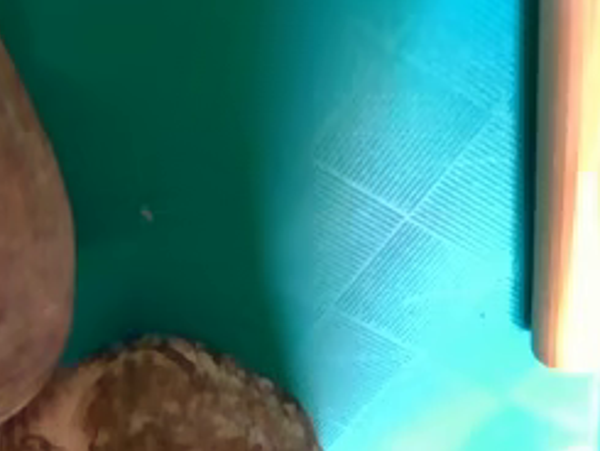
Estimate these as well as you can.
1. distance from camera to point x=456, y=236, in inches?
around 3.3 in
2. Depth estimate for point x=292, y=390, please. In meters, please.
around 0.090 m
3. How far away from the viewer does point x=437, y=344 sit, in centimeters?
around 9.0 cm
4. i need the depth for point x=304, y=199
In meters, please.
around 0.079 m
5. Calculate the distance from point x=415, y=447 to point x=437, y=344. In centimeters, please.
around 1.5 cm
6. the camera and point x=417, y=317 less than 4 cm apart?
no
